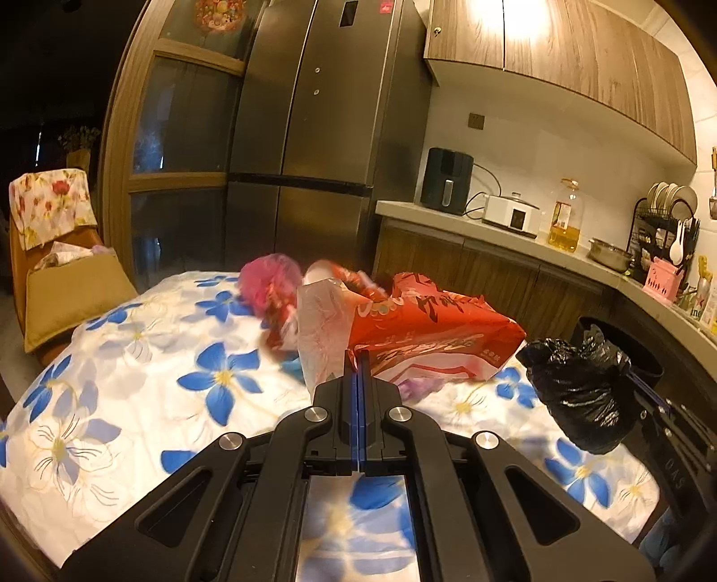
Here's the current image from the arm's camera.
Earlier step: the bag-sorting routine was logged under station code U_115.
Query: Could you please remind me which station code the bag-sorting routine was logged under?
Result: The bag-sorting routine was logged under station code U_115.
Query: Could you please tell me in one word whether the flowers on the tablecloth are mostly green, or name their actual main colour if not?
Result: Blue
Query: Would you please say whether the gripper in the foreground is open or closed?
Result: The gripper appears closed, with its two fingertips together.
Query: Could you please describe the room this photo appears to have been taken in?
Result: It appears to be a kitchen, with cabinets, a counter and a large refrigerator.
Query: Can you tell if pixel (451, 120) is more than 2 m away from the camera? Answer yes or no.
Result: no
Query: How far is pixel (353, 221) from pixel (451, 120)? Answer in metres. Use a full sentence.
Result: Taking depth into account, pixel (353, 221) and pixel (451, 120) are 0.933 m apart.
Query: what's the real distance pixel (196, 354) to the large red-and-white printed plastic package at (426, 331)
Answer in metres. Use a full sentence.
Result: The 3D distance between pixel (196, 354) and the large red-and-white printed plastic package at (426, 331) comes to 0.257 m.
